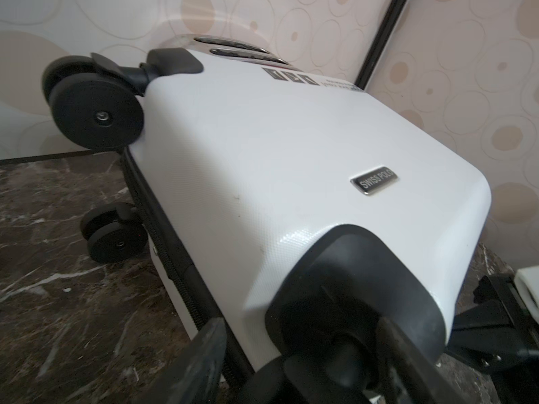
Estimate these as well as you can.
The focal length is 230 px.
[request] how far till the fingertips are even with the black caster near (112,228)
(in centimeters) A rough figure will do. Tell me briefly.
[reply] The gripper's remaining advance to be level with the black caster near (112,228) is 14 centimetres.
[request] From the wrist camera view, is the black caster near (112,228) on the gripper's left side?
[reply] Yes.
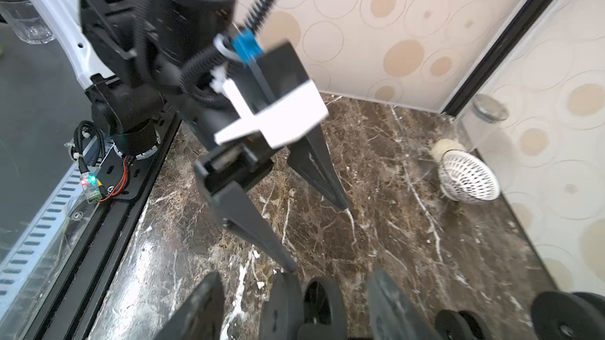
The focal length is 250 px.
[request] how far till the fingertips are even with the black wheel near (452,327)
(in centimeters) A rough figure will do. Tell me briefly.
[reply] The gripper's remaining advance to be level with the black wheel near (452,327) is 13 centimetres.
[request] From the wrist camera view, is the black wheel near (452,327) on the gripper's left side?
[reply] No.
